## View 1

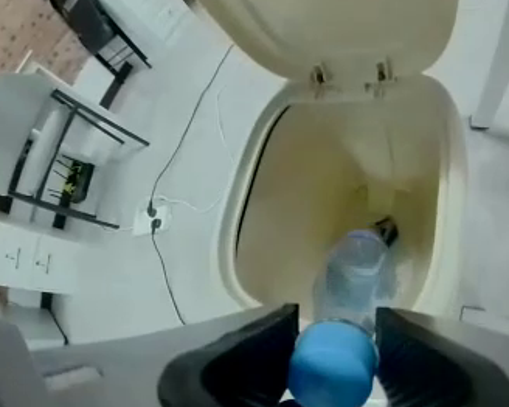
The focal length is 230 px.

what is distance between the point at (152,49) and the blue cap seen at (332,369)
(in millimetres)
2125 mm

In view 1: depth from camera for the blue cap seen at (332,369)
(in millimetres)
71 mm

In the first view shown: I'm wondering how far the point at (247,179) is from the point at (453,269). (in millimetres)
207 mm

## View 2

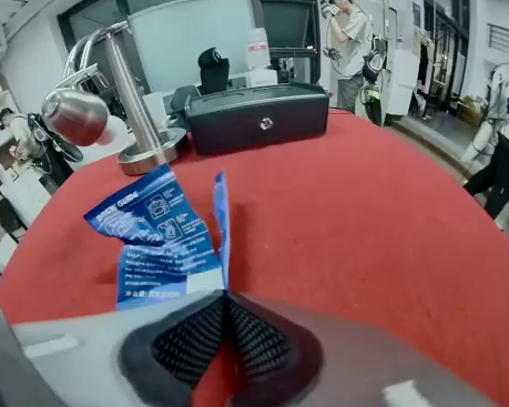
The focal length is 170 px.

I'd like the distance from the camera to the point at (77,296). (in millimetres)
92 mm

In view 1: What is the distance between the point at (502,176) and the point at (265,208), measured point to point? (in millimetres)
558 mm

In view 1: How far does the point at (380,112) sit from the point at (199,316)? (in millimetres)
773 mm

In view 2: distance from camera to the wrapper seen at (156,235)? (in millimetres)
117 mm

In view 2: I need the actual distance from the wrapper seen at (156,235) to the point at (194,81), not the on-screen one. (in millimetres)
2684 mm

